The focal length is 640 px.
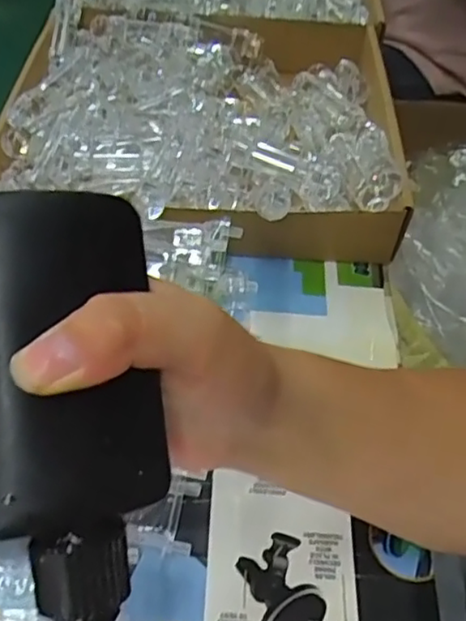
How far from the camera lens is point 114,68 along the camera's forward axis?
1.776 feet

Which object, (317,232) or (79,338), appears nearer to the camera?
(79,338)

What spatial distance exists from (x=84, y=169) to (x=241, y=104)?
0.634 feet

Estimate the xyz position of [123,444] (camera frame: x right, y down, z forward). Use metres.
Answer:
(-0.029, 0.036, 0.173)

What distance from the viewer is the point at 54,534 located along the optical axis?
165 millimetres

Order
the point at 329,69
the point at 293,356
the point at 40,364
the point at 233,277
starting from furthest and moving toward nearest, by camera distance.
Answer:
the point at 329,69 > the point at 233,277 > the point at 293,356 > the point at 40,364

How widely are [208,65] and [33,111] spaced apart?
6.82 inches

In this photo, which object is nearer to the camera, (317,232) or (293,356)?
(293,356)

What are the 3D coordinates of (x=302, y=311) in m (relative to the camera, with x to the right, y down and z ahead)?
(0.048, 0.001, 0.450)

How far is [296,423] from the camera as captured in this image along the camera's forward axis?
24.1 cm

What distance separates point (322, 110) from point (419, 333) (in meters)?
0.232

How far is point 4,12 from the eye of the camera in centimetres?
90.0

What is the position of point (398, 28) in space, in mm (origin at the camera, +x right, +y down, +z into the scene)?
(222, -380, 865)

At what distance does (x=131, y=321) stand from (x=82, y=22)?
1.783 feet

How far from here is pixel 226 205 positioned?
1.552ft

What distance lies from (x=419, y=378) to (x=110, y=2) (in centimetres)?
51.7

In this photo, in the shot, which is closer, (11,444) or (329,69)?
(11,444)

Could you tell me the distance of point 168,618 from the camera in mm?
321

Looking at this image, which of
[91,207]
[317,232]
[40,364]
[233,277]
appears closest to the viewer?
[40,364]

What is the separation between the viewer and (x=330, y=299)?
18.02 inches

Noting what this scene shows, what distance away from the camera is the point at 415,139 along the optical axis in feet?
2.698

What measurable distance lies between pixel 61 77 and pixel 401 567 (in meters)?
0.437

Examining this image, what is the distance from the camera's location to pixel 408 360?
24.59 inches
